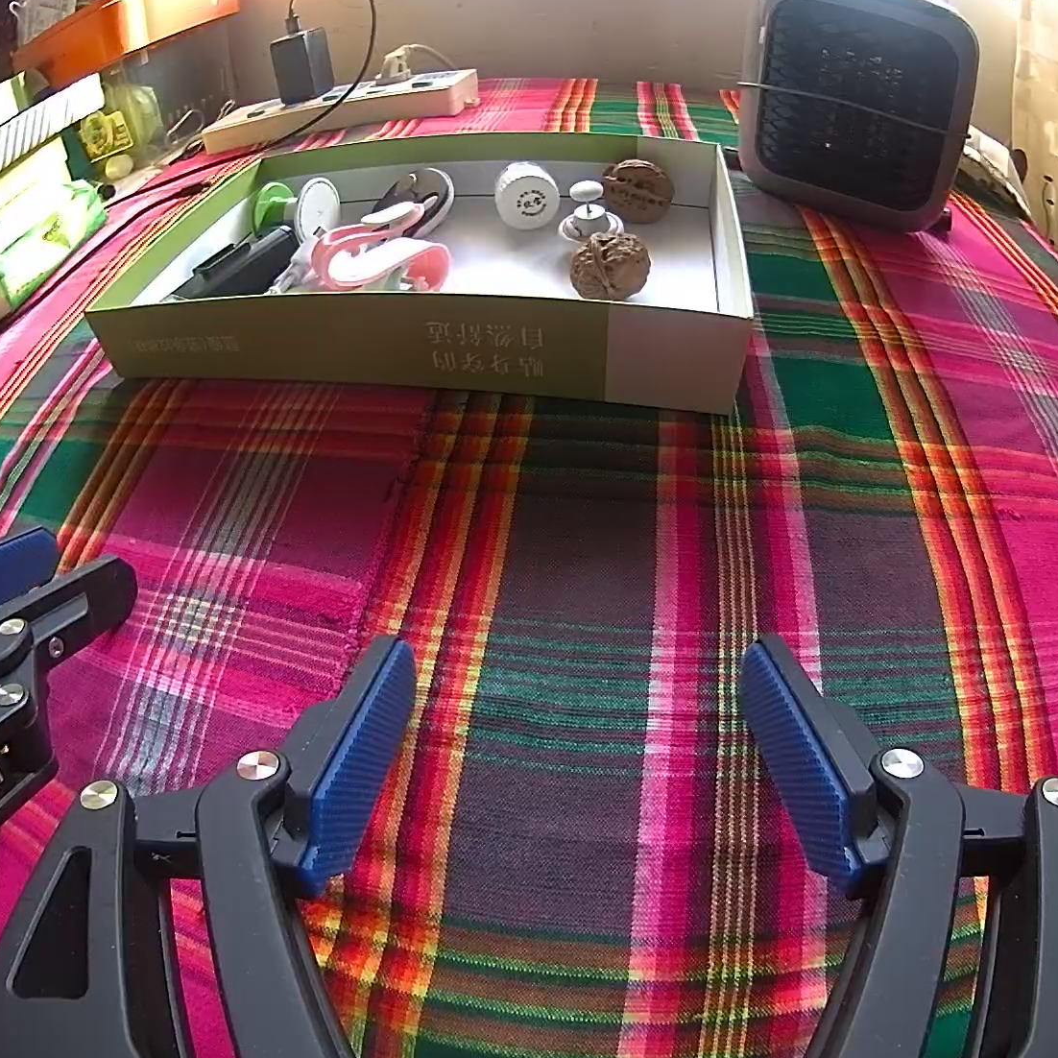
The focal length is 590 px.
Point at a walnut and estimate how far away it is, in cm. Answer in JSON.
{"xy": [613, 266], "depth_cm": 18.3}
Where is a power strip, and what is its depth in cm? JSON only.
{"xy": [431, 92], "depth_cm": 36.7}
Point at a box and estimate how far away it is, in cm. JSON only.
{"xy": [671, 348], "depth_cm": 15.1}
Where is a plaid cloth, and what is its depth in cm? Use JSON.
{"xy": [953, 487], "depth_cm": 15.2}
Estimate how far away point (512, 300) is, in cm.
14.5
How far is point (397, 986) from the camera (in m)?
0.08
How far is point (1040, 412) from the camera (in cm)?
17.4
